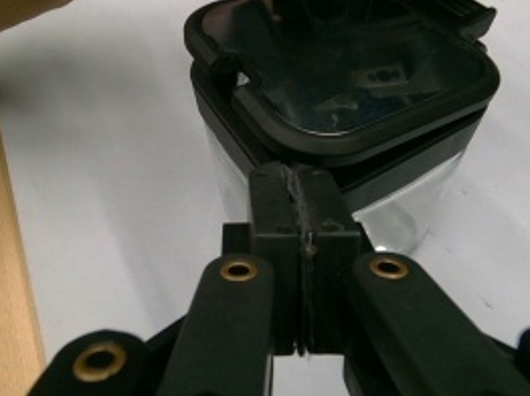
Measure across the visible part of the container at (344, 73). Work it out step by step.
Actual size ≈ 8.9 cm
Edge pixels: (186, 34), (491, 94)
Size in the image = √((491 − 186)² + (94 − 34)²) = 311 px
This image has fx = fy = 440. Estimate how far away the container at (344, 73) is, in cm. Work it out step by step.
Depth = focal length × actual size ÷ size in the image = 440 × 8.9 ÷ 311 = 12.6 cm
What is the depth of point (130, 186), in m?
0.215
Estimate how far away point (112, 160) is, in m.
0.226
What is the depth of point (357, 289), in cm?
6.6
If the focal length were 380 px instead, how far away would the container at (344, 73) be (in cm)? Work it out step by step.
Depth = focal length × actual size ÷ size in the image = 380 × 8.9 ÷ 311 = 10.9 cm
